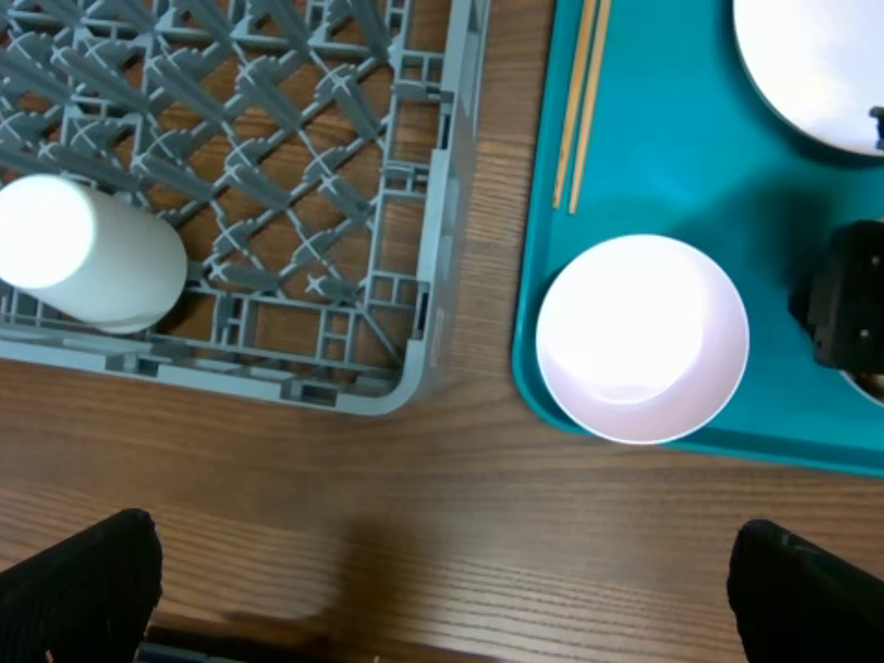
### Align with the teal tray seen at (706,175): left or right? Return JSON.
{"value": "right"}

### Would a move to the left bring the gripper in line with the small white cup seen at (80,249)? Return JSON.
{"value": true}

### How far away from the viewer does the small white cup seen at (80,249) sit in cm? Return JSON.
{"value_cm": 28.0}

